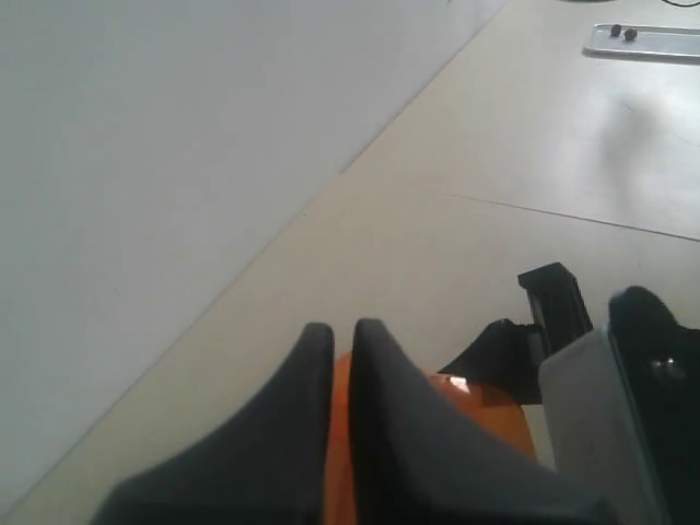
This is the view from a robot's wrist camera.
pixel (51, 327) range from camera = 15 inches.
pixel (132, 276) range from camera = 17 inches.
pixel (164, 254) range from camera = 18 inches.
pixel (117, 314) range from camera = 17 inches.
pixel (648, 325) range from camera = 6 inches.
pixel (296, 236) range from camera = 25 inches.
